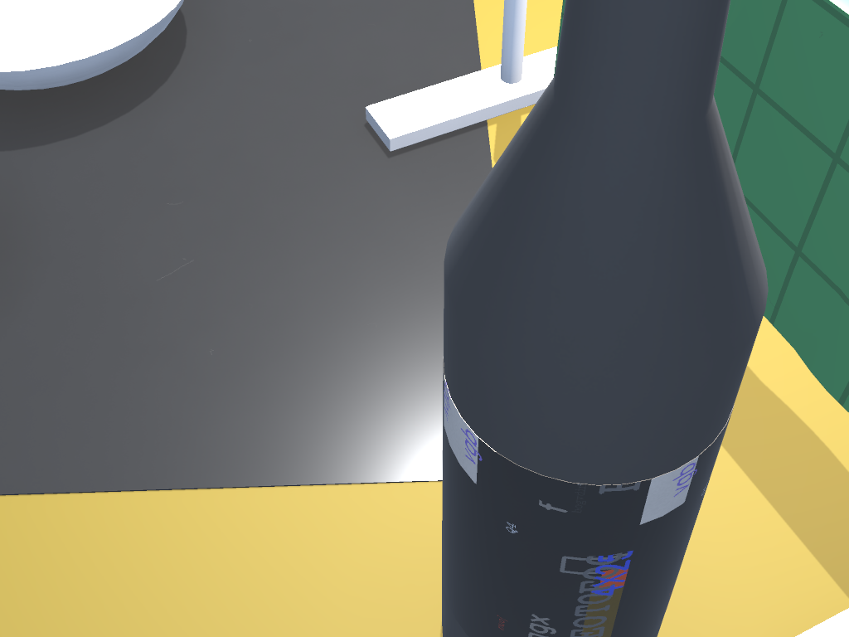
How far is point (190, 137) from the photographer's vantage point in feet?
1.92

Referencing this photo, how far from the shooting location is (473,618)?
34.4 centimetres

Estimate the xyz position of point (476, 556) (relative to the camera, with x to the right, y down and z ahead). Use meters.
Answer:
(0.015, 0.068, 0.315)

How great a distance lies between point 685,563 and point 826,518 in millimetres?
61

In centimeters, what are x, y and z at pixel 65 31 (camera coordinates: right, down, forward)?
(-20.9, -16.7, 64.5)

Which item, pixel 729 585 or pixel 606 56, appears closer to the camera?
pixel 606 56

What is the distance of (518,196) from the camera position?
0.23 meters

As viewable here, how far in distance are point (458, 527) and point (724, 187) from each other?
0.443 ft

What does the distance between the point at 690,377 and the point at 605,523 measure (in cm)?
5.6

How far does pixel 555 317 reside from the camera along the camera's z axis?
233mm

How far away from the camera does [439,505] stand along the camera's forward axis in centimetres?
43.5

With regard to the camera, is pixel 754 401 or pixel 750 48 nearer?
pixel 750 48

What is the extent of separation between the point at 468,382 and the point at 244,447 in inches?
8.28

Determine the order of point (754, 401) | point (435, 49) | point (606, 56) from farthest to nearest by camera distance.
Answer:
1. point (435, 49)
2. point (754, 401)
3. point (606, 56)

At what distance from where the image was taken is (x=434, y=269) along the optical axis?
520mm

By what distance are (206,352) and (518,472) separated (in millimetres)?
249

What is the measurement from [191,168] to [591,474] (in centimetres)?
36.5

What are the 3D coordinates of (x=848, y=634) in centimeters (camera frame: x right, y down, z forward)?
(14.7, 11.0, 38.4)

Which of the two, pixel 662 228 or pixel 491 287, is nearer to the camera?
pixel 662 228

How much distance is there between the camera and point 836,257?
386mm

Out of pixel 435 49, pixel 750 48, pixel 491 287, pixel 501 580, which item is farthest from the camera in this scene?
pixel 435 49

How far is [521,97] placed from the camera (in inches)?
23.27

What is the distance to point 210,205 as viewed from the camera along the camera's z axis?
55.1 centimetres
